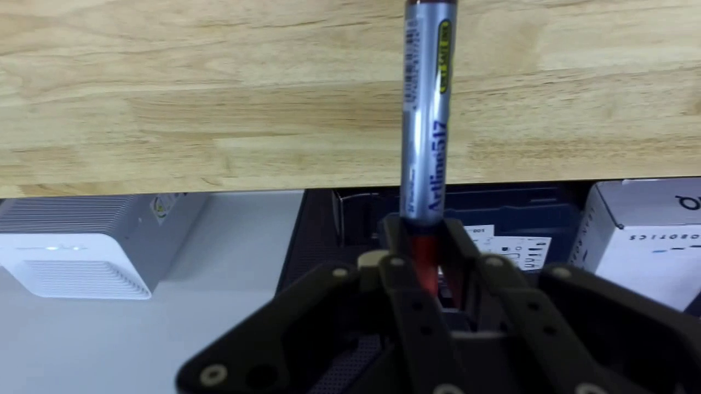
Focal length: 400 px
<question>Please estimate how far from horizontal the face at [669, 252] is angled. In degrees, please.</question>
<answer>1°</answer>
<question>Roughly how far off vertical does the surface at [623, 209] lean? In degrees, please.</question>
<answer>6°</answer>
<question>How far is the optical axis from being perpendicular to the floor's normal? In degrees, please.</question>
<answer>48°</answer>
